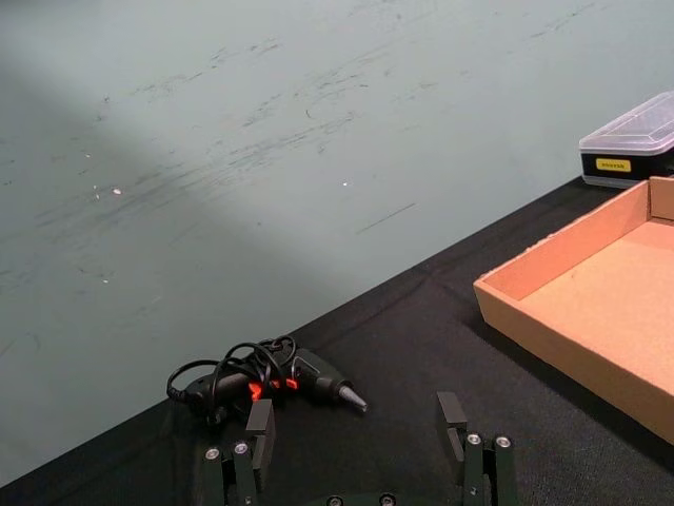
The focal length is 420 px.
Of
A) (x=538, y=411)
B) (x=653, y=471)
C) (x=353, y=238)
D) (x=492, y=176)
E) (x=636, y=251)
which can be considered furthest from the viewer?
(x=492, y=176)

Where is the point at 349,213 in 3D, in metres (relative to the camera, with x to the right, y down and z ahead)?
(0.018, -0.057, 0.712)

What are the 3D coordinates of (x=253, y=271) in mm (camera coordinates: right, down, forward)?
(-142, 41, 693)

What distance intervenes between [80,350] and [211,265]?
24.2cm

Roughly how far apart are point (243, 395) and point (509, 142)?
66.2cm

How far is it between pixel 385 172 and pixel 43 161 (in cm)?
50.4

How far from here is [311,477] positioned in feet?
0.891

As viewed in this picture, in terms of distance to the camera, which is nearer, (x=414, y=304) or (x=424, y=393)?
(x=424, y=393)

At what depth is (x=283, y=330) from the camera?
29.31 inches

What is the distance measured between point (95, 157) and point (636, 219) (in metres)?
0.648

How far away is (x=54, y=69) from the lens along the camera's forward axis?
530mm

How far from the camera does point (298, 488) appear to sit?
267 mm

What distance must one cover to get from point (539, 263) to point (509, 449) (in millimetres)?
246

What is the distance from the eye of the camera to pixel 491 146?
757 millimetres

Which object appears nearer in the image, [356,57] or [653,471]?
[653,471]

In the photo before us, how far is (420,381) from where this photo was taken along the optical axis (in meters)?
0.311

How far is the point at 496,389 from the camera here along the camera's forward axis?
11.01 inches

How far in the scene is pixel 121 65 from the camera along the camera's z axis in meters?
0.550

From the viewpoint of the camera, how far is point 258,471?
12.9 centimetres

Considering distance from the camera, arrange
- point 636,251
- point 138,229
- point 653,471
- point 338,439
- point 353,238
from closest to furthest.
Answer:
point 653,471
point 338,439
point 636,251
point 138,229
point 353,238

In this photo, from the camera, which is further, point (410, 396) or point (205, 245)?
point (205, 245)

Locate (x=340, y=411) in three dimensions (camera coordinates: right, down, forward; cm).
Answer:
(0.2, 12.5, 31.3)

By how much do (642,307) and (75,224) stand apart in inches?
26.34
